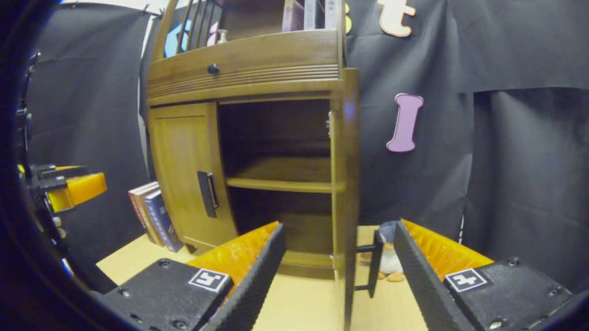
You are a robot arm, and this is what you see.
**Give me the depth of point (333, 304). (Unit: cm) Tell me briefly.**
The camera is 51.0 centimeters from point (333, 304).

**What is the depth value of point (326, 221) (cm)? Tell me briefly.**
Approximately 75.0 centimeters.

**Please tell me the depth of point (483, 3) as seen from the camera. (Unit: cm) Tell me briefly.**
About 36.4 centimeters.

**how far away is point (483, 3) from point (333, 304)
(Unit: cm) Tell me briefly.**
I get 136.4 centimeters.

**How distant is point (326, 221) from point (400, 86) (cm)? Tell me briefly.**
Around 72.6 centimeters.

